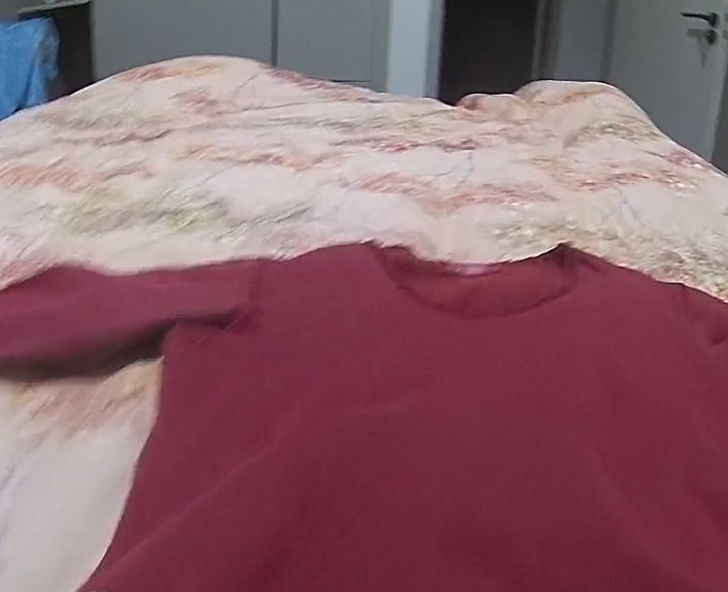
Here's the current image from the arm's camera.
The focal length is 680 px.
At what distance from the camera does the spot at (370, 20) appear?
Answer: 108.9 inches
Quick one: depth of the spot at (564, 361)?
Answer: 17.1 inches
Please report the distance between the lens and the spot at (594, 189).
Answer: 35.7 inches
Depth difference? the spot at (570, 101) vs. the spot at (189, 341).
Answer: 41.5 inches
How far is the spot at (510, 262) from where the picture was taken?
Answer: 23.9 inches
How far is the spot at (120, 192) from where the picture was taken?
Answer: 31.3 inches
